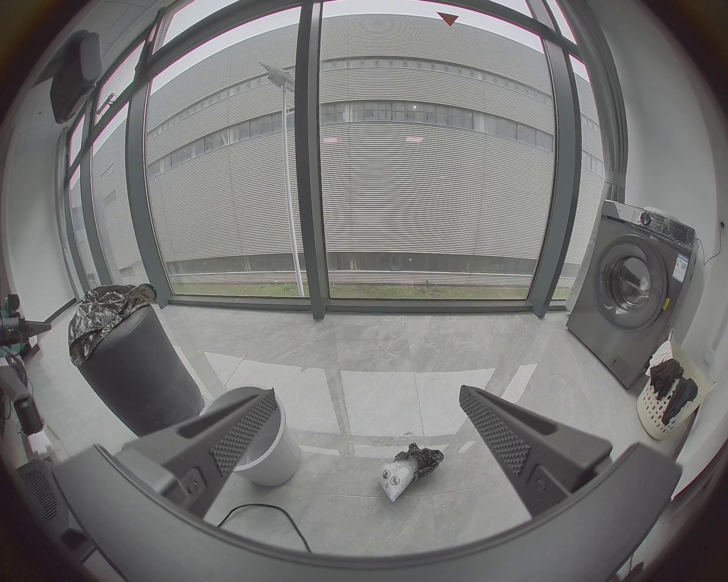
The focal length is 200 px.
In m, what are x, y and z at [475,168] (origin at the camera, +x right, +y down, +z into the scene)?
(0.569, -0.632, 0.818)

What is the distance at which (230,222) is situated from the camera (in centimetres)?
98.9

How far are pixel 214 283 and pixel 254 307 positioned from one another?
393 millimetres

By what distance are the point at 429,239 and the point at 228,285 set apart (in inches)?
51.55

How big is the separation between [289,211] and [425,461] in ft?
3.80

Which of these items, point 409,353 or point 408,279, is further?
point 408,279

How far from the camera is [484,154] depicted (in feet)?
2.56

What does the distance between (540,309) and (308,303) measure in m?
1.47

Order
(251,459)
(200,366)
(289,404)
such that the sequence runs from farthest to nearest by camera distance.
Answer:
(200,366)
(289,404)
(251,459)

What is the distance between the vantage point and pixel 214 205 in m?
0.94

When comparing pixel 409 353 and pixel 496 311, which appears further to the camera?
pixel 496 311

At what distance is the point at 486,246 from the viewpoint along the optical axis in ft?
3.27

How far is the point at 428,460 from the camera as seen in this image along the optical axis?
15.23 inches

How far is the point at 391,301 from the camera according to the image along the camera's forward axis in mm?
1124

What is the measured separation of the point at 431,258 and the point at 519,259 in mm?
587

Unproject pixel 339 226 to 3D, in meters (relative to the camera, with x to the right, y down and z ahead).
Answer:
(-0.124, -0.343, 0.989)

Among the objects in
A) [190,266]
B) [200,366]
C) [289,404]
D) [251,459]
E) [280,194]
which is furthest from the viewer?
[190,266]

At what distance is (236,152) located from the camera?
0.81 meters

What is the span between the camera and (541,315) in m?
1.00

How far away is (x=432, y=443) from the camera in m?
0.46

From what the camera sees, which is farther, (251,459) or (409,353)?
(409,353)

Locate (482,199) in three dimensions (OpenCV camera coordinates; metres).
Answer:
(0.628, -0.489, 0.885)

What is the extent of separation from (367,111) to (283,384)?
124.7 cm
